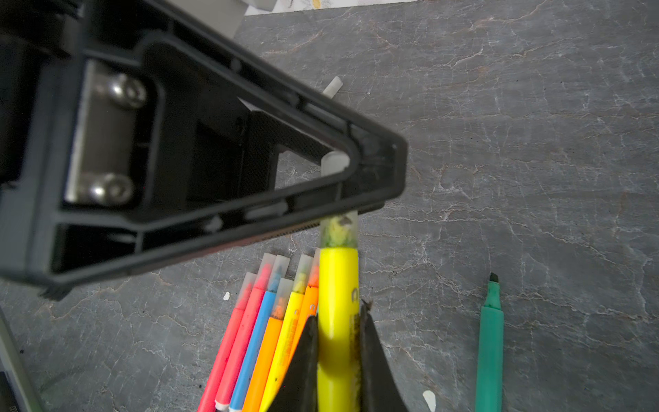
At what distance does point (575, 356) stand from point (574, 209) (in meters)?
0.107

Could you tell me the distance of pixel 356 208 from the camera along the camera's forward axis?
0.060 metres

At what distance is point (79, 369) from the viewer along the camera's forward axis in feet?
0.938

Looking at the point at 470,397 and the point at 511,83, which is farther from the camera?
the point at 511,83

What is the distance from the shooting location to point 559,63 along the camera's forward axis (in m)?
0.260

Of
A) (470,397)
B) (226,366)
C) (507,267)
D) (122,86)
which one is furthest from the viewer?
(226,366)

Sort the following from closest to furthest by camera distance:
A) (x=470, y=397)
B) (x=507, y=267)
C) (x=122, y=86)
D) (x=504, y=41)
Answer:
(x=122, y=86)
(x=470, y=397)
(x=507, y=267)
(x=504, y=41)

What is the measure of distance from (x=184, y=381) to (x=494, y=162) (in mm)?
380

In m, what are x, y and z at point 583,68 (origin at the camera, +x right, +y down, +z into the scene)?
(0.263, -0.130, 0.249)

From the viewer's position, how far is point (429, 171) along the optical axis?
254mm

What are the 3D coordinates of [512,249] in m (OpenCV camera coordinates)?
(0.150, 0.042, 0.200)

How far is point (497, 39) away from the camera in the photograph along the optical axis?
0.300 meters

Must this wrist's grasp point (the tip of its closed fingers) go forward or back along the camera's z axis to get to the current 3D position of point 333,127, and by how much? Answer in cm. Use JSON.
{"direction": "back", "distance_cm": 3.2}

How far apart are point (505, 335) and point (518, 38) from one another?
12.69 inches

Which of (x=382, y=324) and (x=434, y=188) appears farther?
(x=434, y=188)

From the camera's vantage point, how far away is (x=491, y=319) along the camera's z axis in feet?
0.574

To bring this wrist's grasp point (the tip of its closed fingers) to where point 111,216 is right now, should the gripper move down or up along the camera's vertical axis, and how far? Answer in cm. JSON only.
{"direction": "up", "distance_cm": 4.7}

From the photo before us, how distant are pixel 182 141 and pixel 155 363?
1.036ft

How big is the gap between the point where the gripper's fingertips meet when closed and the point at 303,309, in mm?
138

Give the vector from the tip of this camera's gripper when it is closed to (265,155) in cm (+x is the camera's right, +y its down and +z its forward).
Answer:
(-3.7, -7.1, 2.8)

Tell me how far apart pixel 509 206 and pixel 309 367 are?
0.740 ft

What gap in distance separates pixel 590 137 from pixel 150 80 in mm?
326

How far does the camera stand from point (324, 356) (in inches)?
3.08

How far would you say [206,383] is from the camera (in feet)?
0.762

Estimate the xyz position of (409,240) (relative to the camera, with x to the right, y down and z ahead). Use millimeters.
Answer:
(71, 39, 230)

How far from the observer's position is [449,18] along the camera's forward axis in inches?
13.58

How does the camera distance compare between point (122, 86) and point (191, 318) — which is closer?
point (122, 86)
